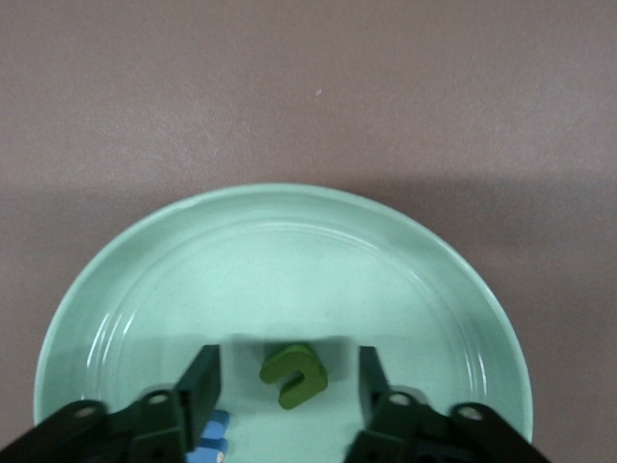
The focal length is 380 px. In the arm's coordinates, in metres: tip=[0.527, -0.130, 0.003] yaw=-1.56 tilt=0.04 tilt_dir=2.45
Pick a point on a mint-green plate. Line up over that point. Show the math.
Mint-green plate: pixel (289, 260)
Going straight down, the gripper lands at: (288, 377)
Error right in the image ≈ 0.003 m
Error up in the image ≈ 0.051 m
Image right, in the arm's axes = (cos(yaw), sin(yaw)) = (cos(-1.56), sin(-1.56)) = (0.011, -1.000)
Image up, in the arm's axes = (-sin(yaw), cos(yaw)) = (1.000, 0.011)
Move = error right · image right + error up · image up = 0.003 · (0.011, -1.000) + 0.051 · (1.000, 0.011) = (0.051, -0.002) m
Goal = tip + move = (0.527, -0.130) + (0.051, -0.002) = (0.578, -0.132) m
Distance to move = √(0.051² + (-0.002)²) = 0.051 m
Lined up before the move (within 0.02 m)? 0.051 ≥ 0.02, so no
